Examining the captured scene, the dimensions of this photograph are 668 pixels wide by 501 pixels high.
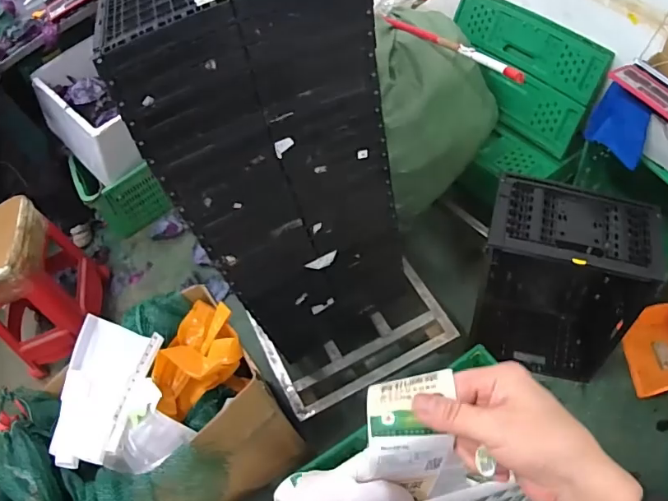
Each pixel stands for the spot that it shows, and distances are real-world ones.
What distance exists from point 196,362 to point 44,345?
93.2 cm

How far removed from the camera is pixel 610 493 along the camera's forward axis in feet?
0.774

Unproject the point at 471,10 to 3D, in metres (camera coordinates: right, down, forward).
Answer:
(0.449, -0.870, 1.610)

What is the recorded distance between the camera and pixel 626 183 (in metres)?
1.487

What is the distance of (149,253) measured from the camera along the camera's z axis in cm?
201.0

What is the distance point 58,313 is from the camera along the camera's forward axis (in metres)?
1.539

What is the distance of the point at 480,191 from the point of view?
1782mm

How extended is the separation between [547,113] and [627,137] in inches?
17.28

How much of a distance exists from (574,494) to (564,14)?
153.2 centimetres

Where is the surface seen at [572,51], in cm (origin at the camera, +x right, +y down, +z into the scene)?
(71.0, -64.9, 136.7)

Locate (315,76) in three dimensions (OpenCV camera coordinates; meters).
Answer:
(-0.036, -0.273, 0.764)

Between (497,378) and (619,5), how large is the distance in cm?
138.3

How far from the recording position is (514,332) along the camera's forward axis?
5.025 ft

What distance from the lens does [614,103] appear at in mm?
1142

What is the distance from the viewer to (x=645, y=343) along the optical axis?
55.73 inches

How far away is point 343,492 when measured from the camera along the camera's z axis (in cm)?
28.7
